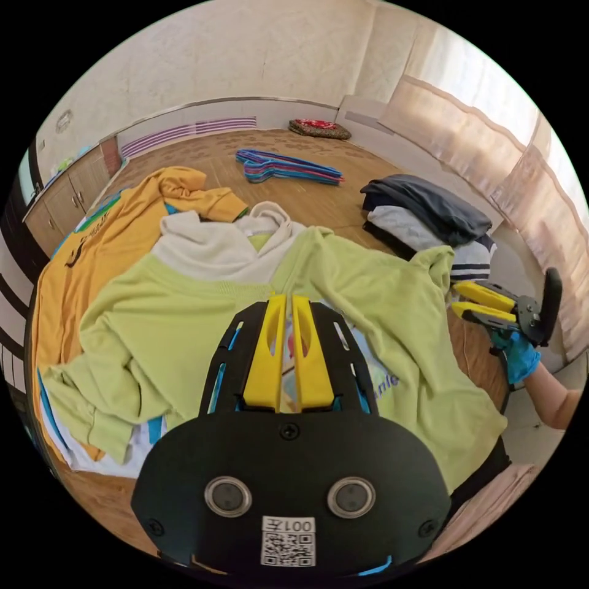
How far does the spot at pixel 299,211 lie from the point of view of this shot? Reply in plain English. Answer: About 46.2 cm.
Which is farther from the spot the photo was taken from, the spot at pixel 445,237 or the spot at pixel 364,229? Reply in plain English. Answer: The spot at pixel 364,229 is further.
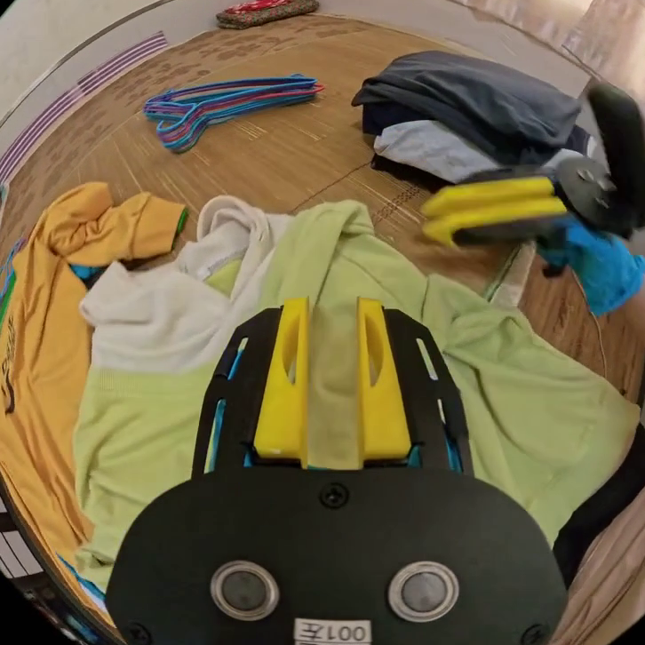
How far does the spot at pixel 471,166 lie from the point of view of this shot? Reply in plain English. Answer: About 27.0 cm.
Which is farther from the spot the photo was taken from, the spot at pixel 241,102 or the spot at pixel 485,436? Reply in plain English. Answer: The spot at pixel 241,102 is further.
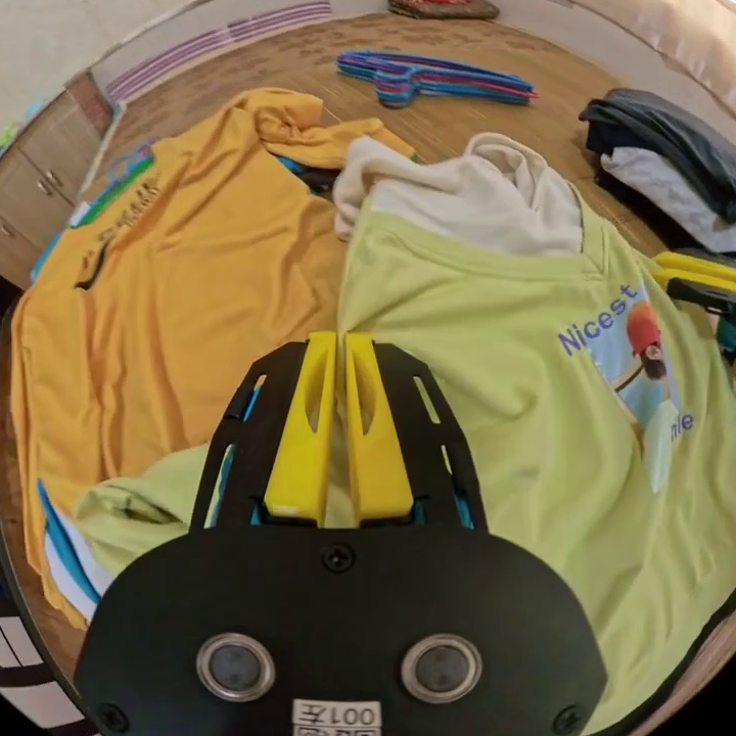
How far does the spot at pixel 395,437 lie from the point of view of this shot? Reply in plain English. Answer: About 8.1 cm.
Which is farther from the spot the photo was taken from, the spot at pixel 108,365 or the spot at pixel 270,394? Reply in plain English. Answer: The spot at pixel 108,365 is further.
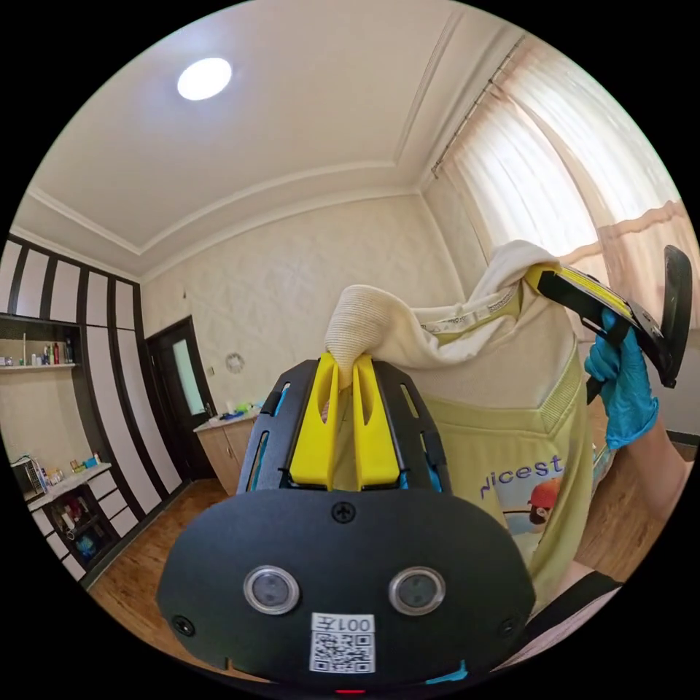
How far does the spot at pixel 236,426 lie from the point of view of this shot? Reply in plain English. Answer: About 204.9 cm.
